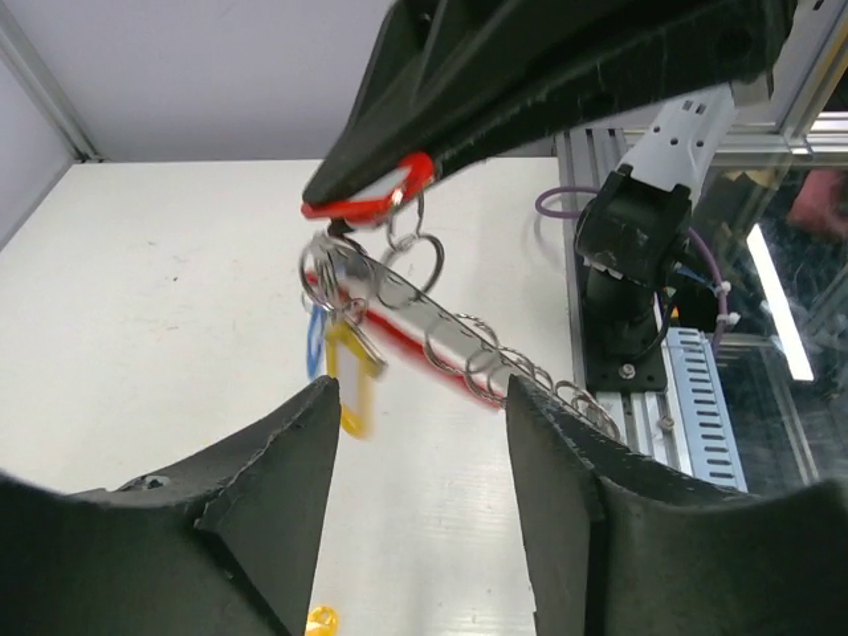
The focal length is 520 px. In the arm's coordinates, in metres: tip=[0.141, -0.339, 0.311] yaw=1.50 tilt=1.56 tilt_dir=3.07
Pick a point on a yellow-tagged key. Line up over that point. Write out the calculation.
Yellow-tagged key: pixel (354, 361)
Spot straight below the gripper: (466, 600)
Offset right in the image ≈ -0.023 m
Offset up in the image ≈ 0.014 m
Image right, in the arm's axes = (cos(yaw), sin(yaw)) = (cos(1.50), sin(1.50)) = (0.071, 0.997)
Image up, in the arm's axes = (-sin(yaw), cos(yaw)) = (-0.997, 0.071)
Move = offset right × image right + offset up × image up = -0.023 × (0.071, 0.997) + 0.014 × (-0.997, 0.071) = (-0.016, -0.022) m
Target = tip + move = (0.141, -0.339) + (-0.016, -0.022) = (0.125, -0.361) m
Length of the move = √((-0.016)² + (-0.022)²) = 0.027 m
Already lined up (within 0.02 m)? 0.027 ≥ 0.02, so no
